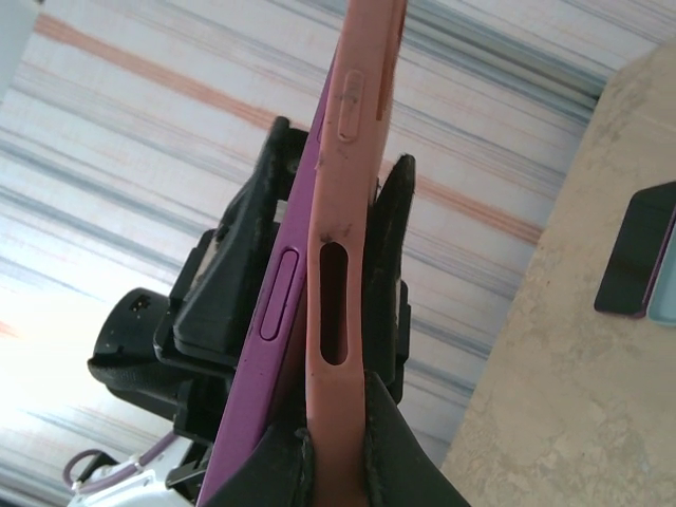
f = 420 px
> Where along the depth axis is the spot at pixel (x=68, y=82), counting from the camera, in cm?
71.9 cm
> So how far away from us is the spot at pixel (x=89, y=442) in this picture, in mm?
739 mm
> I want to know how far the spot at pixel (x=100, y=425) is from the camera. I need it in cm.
73.8 cm
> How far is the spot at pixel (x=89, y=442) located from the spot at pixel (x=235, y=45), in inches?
29.4 in
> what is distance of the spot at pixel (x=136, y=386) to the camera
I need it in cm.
22.3 cm
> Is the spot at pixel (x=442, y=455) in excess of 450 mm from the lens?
Yes
